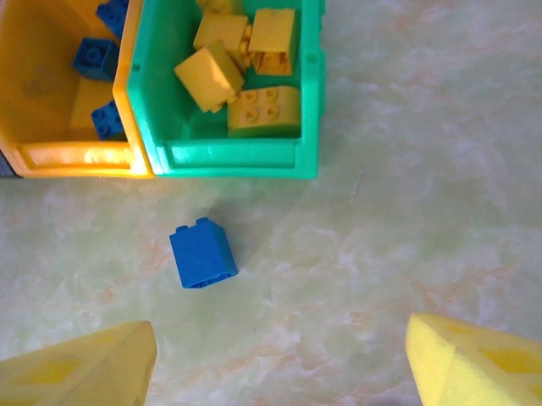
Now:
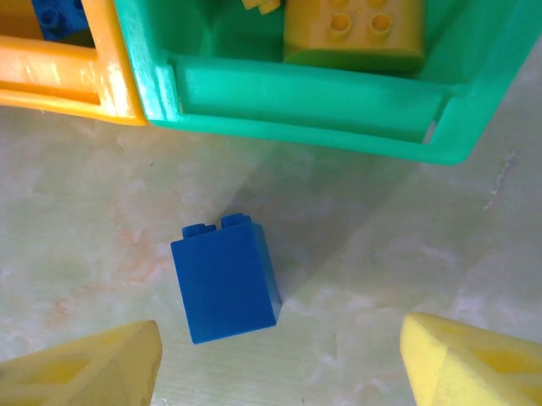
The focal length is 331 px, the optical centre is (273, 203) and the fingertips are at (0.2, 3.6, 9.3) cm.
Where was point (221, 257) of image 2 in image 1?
[196, 239]
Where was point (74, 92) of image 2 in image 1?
[116, 165]
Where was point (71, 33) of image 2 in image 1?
[113, 135]
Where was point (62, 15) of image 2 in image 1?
[109, 127]
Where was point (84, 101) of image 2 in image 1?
[122, 168]
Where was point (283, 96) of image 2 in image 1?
[220, 154]
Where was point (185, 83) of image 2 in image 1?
[171, 153]
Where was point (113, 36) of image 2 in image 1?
[136, 135]
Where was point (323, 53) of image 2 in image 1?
[246, 129]
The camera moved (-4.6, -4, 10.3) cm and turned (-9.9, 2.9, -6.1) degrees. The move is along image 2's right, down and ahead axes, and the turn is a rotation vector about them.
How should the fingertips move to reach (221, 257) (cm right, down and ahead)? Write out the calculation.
Same point in image 1: (196, 239)
Lens distortion: small
Without the rotation = (196, 239) rotated by (9.9, -2.9, 6.1) degrees = (178, 172)
Disparity in y = 172 - 257 = -85 px
Pixels from centre = 172 - 203 = -31 px
Depth = (focal length * move down - pixels from centre * move ahead) / disparity = (331 * (-4) - (-31) * 10.3) / (-85) = (-1324 - (-319.3)) / (-85) = -1004.7 / (-85) = 11.8 cm
Right of the camera = (x - centre x) * depth / focal length = (221 - 273) * 11.8 / 331 = -1.9 cm
Down from the camera = (y - centre y) * depth / focal length = (257 - 203) * 11.8 / 331 = 1.9 cm
Offset = (right, down, depth) - fingertips = (-1.9, 1.9, 11.8) - (0.2, 3.6, 9.3) = (-2.1, -1.7, 2.5) cm
Between the fingers? no
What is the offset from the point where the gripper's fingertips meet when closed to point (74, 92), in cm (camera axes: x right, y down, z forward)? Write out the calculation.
Same point in image 1: (116, 165)
Lens distortion: small
Without the rotation = (116, 165) rotated by (9.9, -2.9, 6.1) degrees = (96, 85)
Disparity in x = 96 - 74 = 22 px
Pixels from centre = 96 - 273 = -177 px
Depth = (focal length * move right - pixels from centre * move ahead) / disparity = (331 * (-4.6) - (-177) * 10.3) / 22 = (-1522.6 - (-1823.1)) / 22 = 300.5 / 22 = 13.7 cm
Right of the camera = (x - centre x) * depth / focal length = (74 - 273) * 13.7 / 331 = -8.2 cm
Down from the camera = (y - centre y) * depth / focal length = (92 - 203) * 13.7 / 331 = -4.6 cm
Offset = (right, down, depth) - fingertips = (-8.2, -4.6, 13.7) - (0.2, 3.6, 9.3) = (-8.4, -8.2, 4.4) cm
Between the fingers? no
